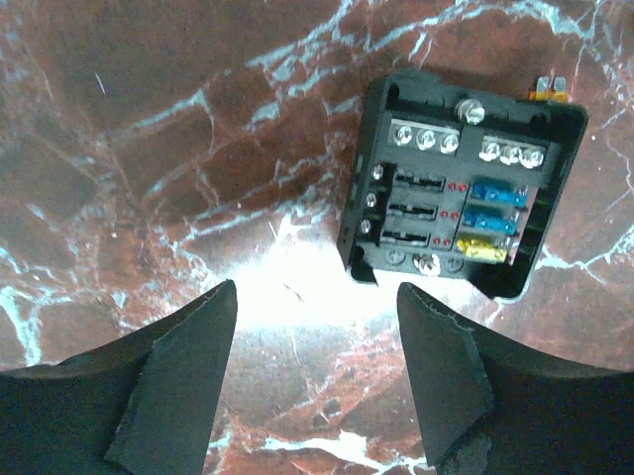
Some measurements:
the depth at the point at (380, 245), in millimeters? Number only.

169

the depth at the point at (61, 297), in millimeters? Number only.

182

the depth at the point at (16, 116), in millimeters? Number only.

155

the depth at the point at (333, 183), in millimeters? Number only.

183

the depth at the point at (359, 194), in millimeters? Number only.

162

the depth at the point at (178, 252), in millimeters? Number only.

183

